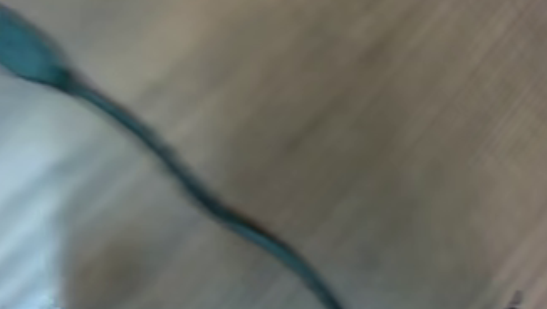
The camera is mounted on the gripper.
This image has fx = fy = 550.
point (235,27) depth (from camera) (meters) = 0.19
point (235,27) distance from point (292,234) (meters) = 0.08
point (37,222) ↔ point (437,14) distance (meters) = 0.16
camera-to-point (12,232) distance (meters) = 0.18
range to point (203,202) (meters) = 0.19
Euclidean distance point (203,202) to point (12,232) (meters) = 0.06
